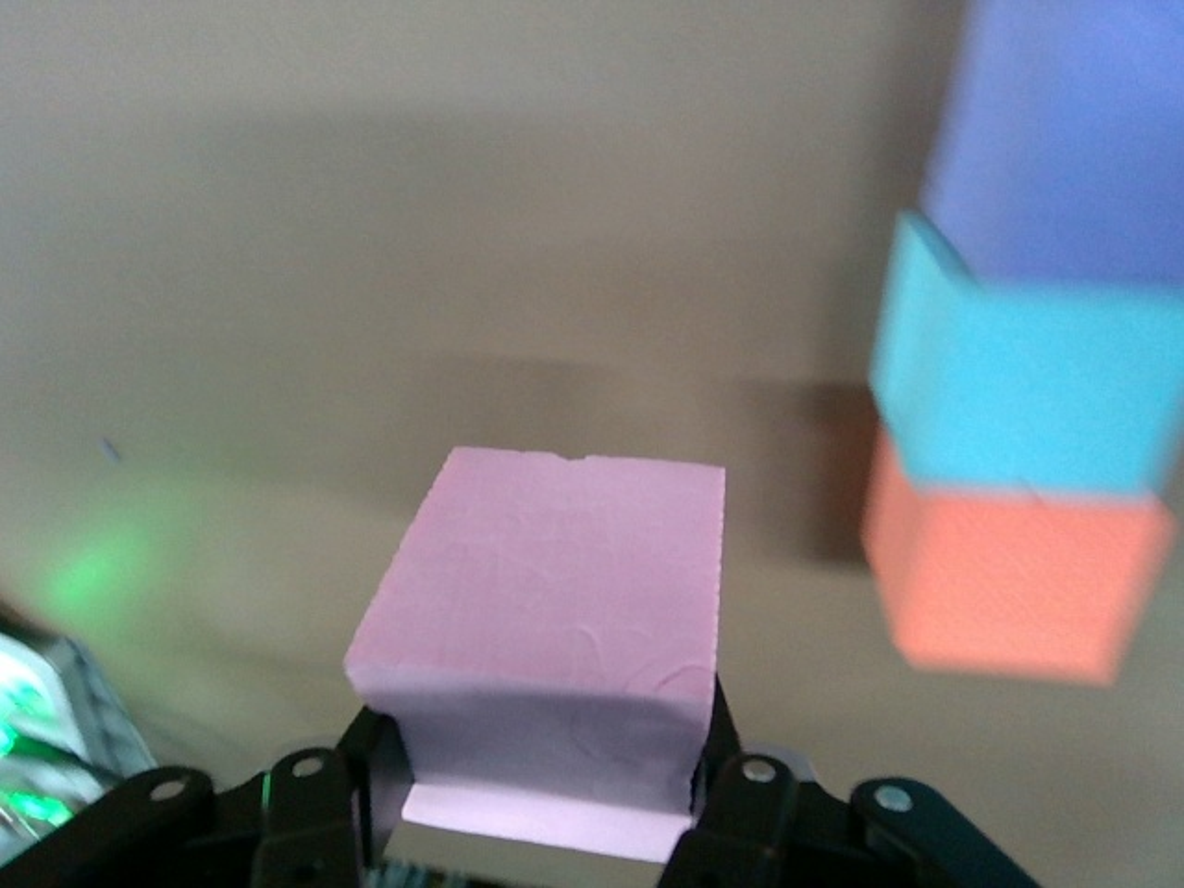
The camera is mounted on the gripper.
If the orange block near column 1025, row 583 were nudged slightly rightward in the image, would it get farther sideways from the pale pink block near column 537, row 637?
yes
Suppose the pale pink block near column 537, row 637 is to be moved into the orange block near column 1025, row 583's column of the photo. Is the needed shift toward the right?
yes
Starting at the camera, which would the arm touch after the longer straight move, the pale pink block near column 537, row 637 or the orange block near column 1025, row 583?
the orange block
